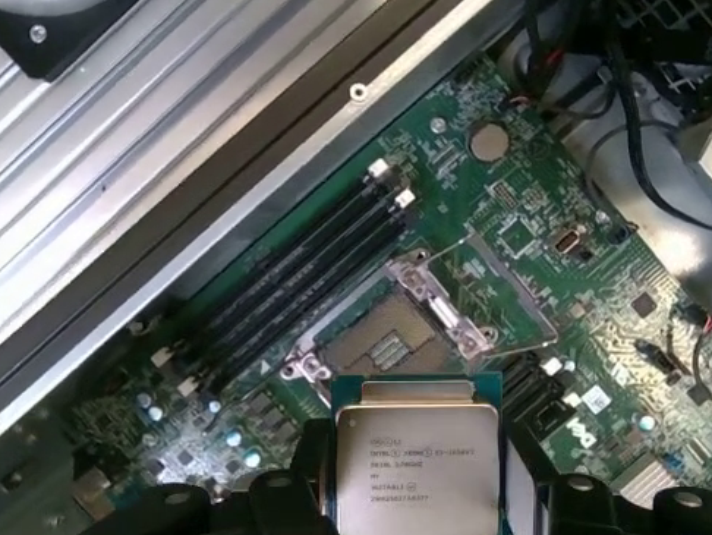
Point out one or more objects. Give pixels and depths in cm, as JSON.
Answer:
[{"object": "cpu", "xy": [419, 480], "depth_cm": 13.4}]

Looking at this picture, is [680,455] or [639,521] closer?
[639,521]

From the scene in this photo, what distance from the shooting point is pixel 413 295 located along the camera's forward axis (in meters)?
0.306

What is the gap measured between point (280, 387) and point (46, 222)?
0.555ft

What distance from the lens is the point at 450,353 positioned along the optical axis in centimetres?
30.7

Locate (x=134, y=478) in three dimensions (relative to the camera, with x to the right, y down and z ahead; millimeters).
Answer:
(-122, 116, 321)

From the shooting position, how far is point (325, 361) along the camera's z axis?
310 millimetres

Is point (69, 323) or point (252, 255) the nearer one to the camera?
point (69, 323)

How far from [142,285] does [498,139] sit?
0.678ft

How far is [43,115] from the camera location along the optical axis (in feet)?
1.098

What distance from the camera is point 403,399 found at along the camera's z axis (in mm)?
142

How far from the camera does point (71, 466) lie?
269mm

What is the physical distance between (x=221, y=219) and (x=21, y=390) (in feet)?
0.243

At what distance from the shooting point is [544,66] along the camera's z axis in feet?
0.924

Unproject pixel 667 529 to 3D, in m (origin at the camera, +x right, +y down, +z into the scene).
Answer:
(0.052, 0.044, 0.095)

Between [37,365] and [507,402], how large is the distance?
230mm

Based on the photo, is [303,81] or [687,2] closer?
[303,81]

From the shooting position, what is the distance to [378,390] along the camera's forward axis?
0.478 feet
